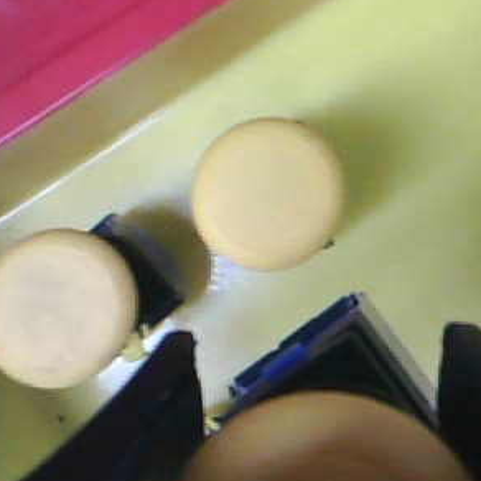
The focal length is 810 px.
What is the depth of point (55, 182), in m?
0.274
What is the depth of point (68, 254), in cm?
20.0
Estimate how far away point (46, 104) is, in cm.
24.7
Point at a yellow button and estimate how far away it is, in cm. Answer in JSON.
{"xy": [269, 182], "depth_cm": 20.0}
